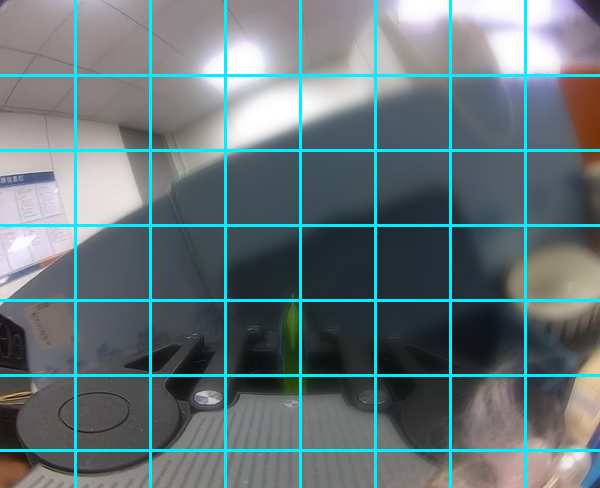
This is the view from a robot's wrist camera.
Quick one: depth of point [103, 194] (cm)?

228

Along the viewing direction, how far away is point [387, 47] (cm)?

21

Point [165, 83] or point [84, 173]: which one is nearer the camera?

point [84, 173]

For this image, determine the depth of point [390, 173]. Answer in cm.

21

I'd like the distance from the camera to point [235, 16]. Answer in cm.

176

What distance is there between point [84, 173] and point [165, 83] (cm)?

127

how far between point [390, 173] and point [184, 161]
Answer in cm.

414

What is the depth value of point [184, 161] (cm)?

381

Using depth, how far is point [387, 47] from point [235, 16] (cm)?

244

